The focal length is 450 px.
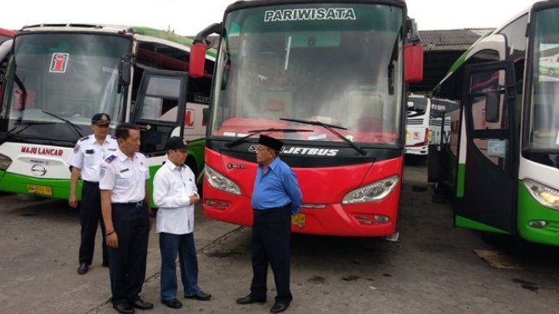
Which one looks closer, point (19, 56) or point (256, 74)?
point (256, 74)

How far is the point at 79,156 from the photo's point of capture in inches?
197

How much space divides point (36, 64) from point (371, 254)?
5.80m

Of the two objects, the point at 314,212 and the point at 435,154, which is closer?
the point at 314,212

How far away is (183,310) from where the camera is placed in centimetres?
389

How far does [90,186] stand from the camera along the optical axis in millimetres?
4885

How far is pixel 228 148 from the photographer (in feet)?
16.3

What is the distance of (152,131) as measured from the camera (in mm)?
7178

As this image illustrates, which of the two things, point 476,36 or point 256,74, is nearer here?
point 256,74

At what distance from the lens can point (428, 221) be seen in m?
8.19

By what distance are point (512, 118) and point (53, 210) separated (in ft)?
23.8

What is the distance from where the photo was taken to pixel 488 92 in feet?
17.3

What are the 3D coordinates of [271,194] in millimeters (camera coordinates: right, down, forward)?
(-70, 325, 3834)

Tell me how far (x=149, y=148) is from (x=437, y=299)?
15.8 ft

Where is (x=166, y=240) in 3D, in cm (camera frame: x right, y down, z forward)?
(-99, 73, 387)

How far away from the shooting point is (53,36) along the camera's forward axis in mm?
7006

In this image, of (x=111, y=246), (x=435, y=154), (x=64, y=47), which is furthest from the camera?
(x=435, y=154)

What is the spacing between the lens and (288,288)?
393cm

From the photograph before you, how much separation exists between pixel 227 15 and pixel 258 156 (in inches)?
96.4

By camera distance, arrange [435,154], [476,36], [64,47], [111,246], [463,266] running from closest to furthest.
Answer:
[111,246] < [463,266] < [64,47] < [435,154] < [476,36]

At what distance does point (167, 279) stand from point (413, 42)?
3565 millimetres

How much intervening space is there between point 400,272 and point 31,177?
5.41 meters

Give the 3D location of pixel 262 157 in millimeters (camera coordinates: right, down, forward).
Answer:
(-150, 4, 3836)
